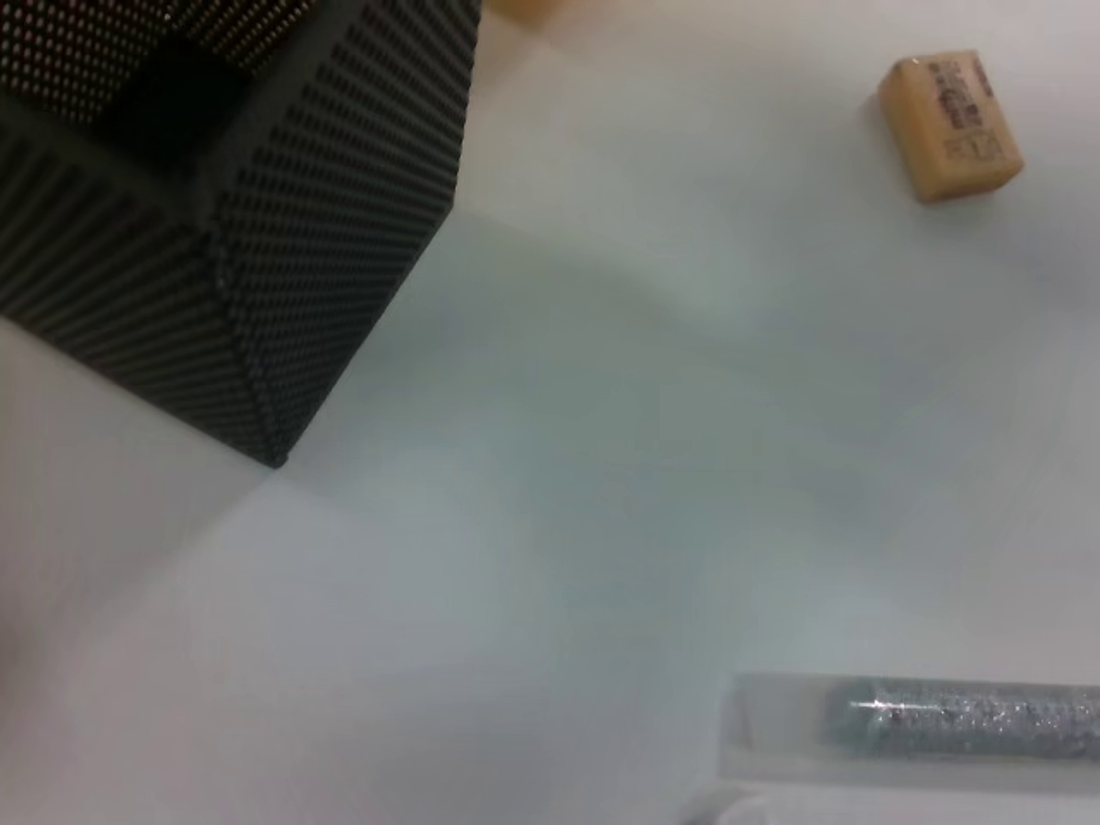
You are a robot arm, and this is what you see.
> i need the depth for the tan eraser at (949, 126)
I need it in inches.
9.6
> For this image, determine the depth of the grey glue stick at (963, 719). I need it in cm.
20.2
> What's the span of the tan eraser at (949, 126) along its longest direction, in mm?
35
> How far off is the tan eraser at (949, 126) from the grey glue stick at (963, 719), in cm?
13.2
